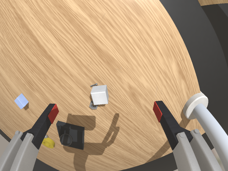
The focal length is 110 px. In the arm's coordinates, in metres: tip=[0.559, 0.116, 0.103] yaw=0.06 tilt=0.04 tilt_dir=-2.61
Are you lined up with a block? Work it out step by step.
Block: pixel (99, 95)
Going straight down, the gripper lands at: (109, 68)
Gap right in the picture ≈ -0.020 m
Gap up in the picture ≈ -0.044 m
Picture right, in the arm's axes = (cos(yaw), sin(yaw)) = (cos(0.06), sin(0.06)) = (0.998, 0.060)
Picture up, in the arm's axes = (-sin(yaw), cos(yaw)) = (-0.060, 0.998)
Move = gap right * picture right + gap up * picture up = -0.020 * (0.998, 0.060) + (-0.044) * (-0.060, 0.998) = (-0.017, -0.045) m
Target = tip + move = (0.559, 0.116) + (-0.017, -0.045) = (0.542, 0.071) m
Length of the move = sqrt((-0.017)^2 + (-0.045)^2) = 0.048 m
Lined up (within 0.02 m)? 0.048 >= 0.02, so no
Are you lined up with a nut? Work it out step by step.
Nut: pixel (92, 106)
Going straight down, the gripper lands at: (109, 68)
Gap right in the picture ≈ -0.046 m
Gap up in the picture ≈ -0.095 m
Picture right, in the arm's axes = (cos(yaw), sin(yaw)) = (cos(0.06), sin(0.06)) = (0.998, 0.060)
Picture up, in the arm's axes = (-sin(yaw), cos(yaw)) = (-0.060, 0.998)
Move = gap right * picture right + gap up * picture up = -0.046 * (0.998, 0.060) + (-0.095) * (-0.060, 0.998) = (-0.040, -0.098) m
Target = tip + move = (0.559, 0.116) + (-0.040, -0.098) = (0.519, 0.018) m
Length of the move = sqrt((-0.040)^2 + (-0.098)^2) = 0.106 m
Lined up (within 0.02 m)? 0.106 >= 0.02, so no
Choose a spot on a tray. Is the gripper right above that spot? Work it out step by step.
Tray: pixel (72, 133)
Going straight down, the gripper lands at: (109, 68)
Gap right in the picture ≈ -0.136 m
Gap up in the picture ≈ -0.218 m
Picture right, in the arm's axes = (cos(yaw), sin(yaw)) = (cos(0.06), sin(0.06)) = (0.998, 0.060)
Picture up, in the arm's axes = (-sin(yaw), cos(yaw)) = (-0.060, 0.998)
Move = gap right * picture right + gap up * picture up = -0.136 * (0.998, 0.060) + (-0.218) * (-0.060, 0.998) = (-0.123, -0.226) m
Target = tip + move = (0.559, 0.116) + (-0.123, -0.226) = (0.436, -0.110) m
Length of the move = sqrt((-0.123)^2 + (-0.226)^2) = 0.257 m
Lined up (within 0.02 m)? 0.257 >= 0.02, so no
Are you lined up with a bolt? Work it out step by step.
Bolt: pixel (94, 84)
Going straight down, the gripper lands at: (109, 68)
Gap right in the picture ≈ -0.034 m
Gap up in the picture ≈ -0.036 m
Picture right, in the arm's axes = (cos(yaw), sin(yaw)) = (cos(0.06), sin(0.06)) = (0.998, 0.060)
Picture up, in the arm's axes = (-sin(yaw), cos(yaw)) = (-0.060, 0.998)
Move = gap right * picture right + gap up * picture up = -0.034 * (0.998, 0.060) + (-0.036) * (-0.060, 0.998) = (-0.032, -0.038) m
Target = tip + move = (0.559, 0.116) + (-0.032, -0.038) = (0.527, 0.078) m
Length of the move = sqrt((-0.032)^2 + (-0.038)^2) = 0.050 m
Lined up (within 0.02 m)? 0.050 >= 0.02, so no
